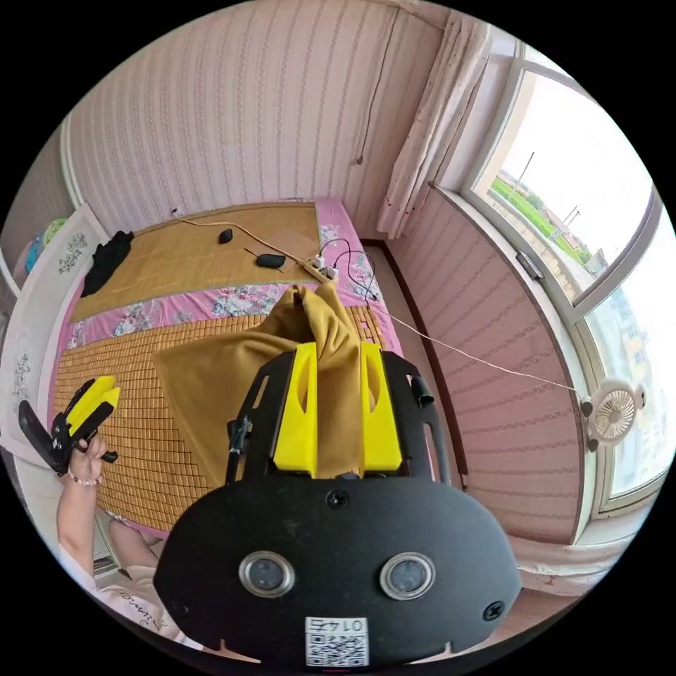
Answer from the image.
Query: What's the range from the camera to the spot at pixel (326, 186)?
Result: The spot at pixel (326, 186) sits about 107.1 centimeters away.
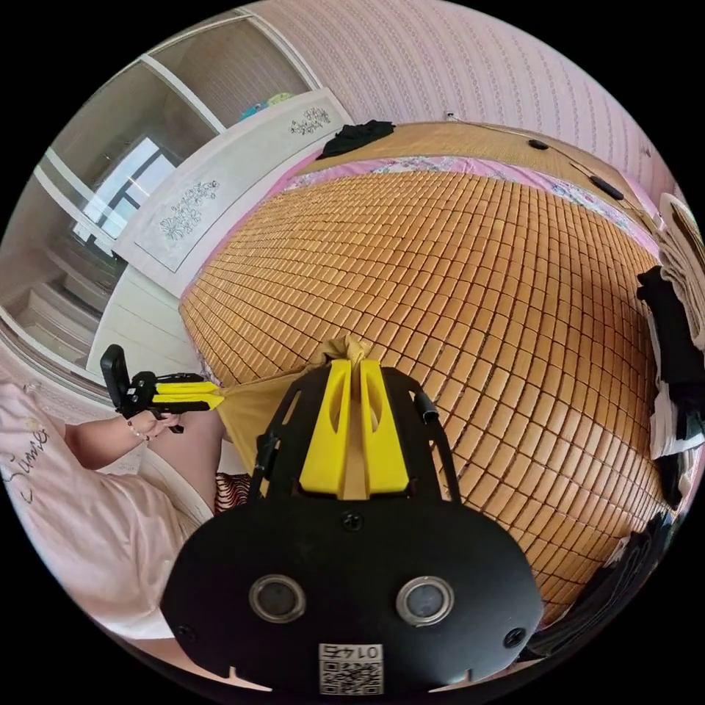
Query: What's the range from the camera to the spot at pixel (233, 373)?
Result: The spot at pixel (233, 373) sits about 35.9 centimeters away.
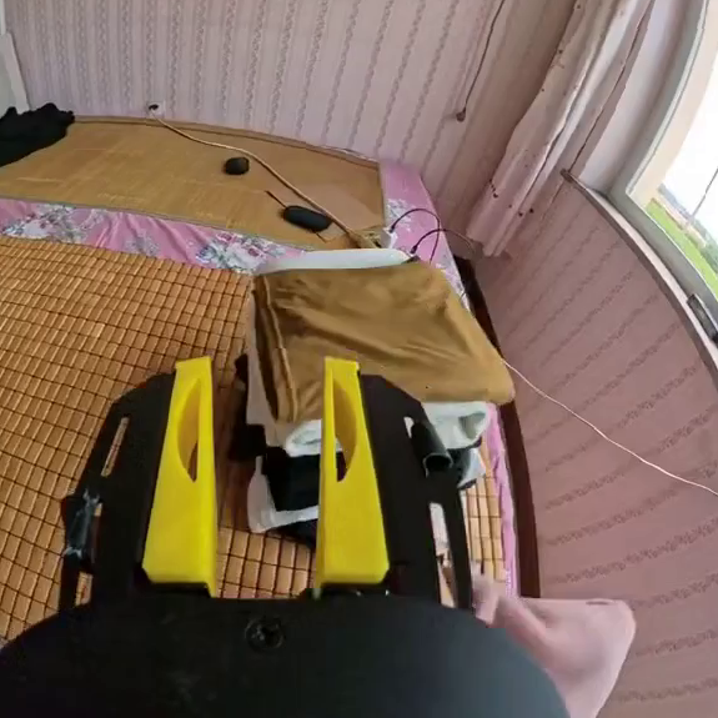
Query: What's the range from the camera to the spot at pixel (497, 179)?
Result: The spot at pixel (497, 179) sits about 134.5 centimeters away.
